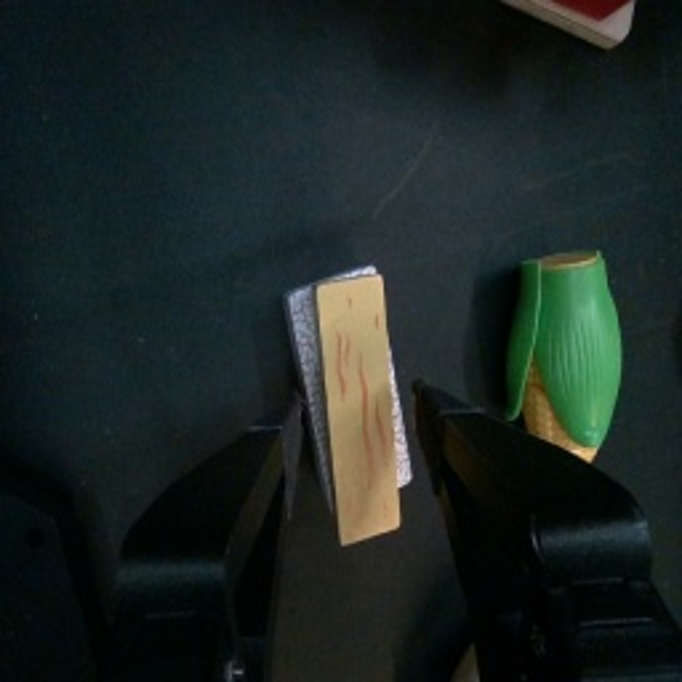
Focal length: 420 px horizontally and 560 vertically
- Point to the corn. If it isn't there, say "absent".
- (563, 350)
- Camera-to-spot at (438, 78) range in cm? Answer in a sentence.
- In this image, the depth of the spot at (438, 78) is roughly 20.8cm.
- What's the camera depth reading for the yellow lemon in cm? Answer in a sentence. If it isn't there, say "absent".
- absent
